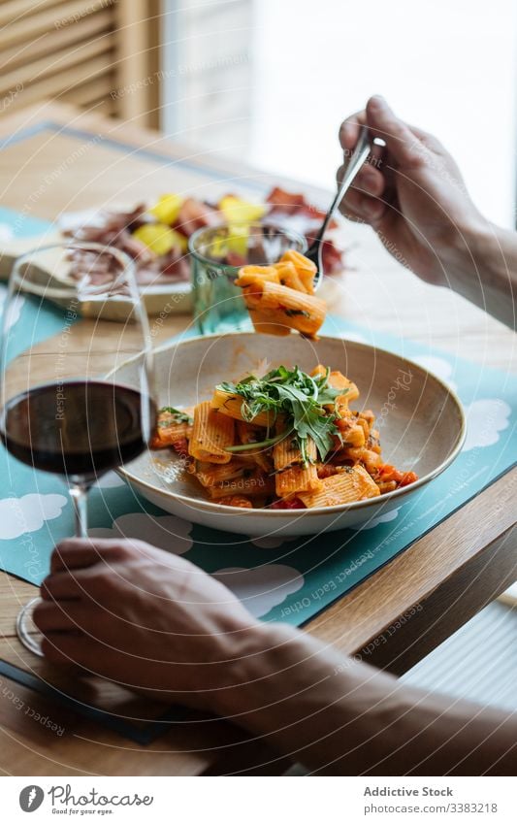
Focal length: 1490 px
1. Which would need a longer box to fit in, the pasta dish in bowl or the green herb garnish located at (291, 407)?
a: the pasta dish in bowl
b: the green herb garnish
a
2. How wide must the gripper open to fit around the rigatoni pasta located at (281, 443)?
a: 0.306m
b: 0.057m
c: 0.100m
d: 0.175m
d
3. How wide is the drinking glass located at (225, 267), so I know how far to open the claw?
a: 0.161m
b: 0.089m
b
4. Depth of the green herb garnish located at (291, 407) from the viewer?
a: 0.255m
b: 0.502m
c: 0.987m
c
